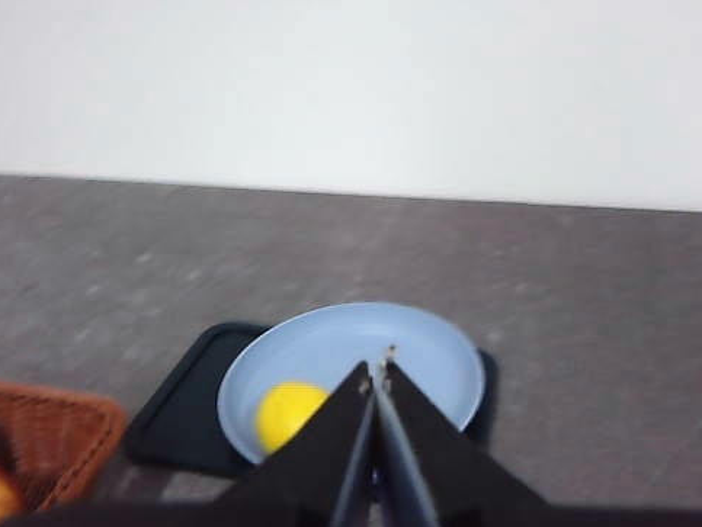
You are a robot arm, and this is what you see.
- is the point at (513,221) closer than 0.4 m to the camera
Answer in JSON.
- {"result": false}
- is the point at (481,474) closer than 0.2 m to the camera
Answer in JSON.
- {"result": true}
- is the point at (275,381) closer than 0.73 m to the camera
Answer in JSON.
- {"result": true}
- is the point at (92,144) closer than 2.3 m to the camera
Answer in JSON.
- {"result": true}
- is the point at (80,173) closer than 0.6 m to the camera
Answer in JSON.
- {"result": false}
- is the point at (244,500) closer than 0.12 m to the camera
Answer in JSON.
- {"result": true}
